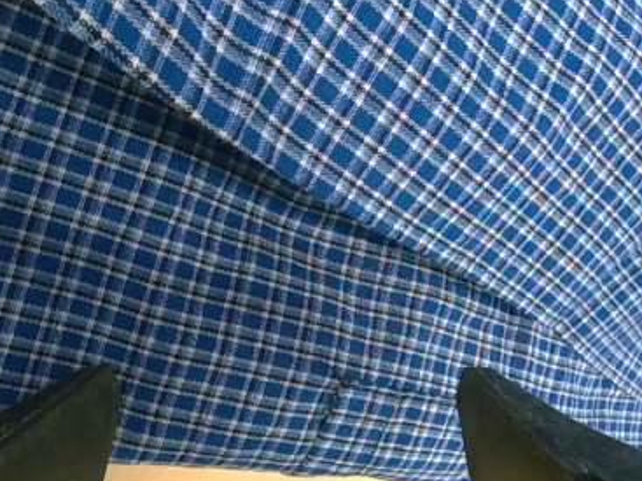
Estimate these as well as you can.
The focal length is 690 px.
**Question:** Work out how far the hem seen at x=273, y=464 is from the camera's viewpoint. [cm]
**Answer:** 16

